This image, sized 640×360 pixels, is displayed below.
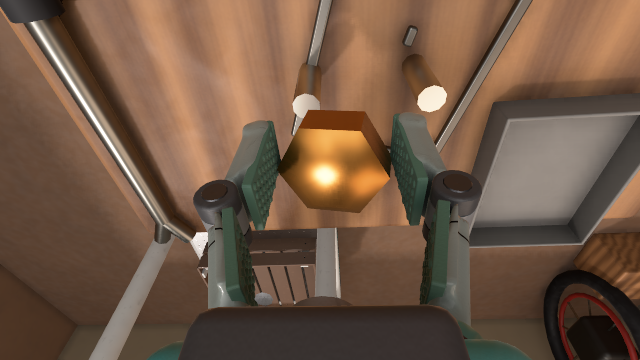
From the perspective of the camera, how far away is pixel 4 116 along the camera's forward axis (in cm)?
114.0

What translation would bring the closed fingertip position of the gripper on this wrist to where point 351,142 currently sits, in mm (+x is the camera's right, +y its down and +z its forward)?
(7, -4, -11)

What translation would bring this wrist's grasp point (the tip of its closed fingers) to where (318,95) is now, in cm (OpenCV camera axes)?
(-0.7, -3.8, 4.4)

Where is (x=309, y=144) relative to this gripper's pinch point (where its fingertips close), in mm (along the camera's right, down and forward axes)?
(-10, -4, -7)

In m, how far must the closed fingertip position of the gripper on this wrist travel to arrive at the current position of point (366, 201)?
0.03

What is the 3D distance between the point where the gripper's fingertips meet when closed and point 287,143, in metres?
0.12

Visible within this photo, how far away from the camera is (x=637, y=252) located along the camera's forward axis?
1.39 meters

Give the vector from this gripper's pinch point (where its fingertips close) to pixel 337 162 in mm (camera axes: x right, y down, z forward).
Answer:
(1, 3, -7)

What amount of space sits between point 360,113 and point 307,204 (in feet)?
0.16

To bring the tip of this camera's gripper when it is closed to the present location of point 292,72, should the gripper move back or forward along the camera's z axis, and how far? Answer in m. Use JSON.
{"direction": "forward", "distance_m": 0.080}

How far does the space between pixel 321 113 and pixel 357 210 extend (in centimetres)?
4.8

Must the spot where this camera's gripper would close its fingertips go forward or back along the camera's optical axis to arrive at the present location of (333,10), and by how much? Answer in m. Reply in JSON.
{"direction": "forward", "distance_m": 0.054}

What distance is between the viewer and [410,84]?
189mm

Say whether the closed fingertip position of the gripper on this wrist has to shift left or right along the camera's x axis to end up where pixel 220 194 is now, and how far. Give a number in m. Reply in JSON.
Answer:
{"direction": "left", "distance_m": 0.039}

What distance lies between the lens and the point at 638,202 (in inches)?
11.35

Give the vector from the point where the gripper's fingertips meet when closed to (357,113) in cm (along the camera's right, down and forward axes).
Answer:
(1.0, -1.9, 0.1)

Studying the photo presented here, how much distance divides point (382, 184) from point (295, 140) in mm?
43

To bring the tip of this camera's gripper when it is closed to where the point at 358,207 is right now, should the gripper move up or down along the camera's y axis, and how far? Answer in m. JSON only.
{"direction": "down", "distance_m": 0.024}

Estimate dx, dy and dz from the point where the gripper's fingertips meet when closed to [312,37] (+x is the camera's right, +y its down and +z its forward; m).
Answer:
(-0.011, -0.079, 0.059)

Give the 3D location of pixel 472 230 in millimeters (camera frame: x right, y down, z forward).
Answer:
(151, 50, 309)
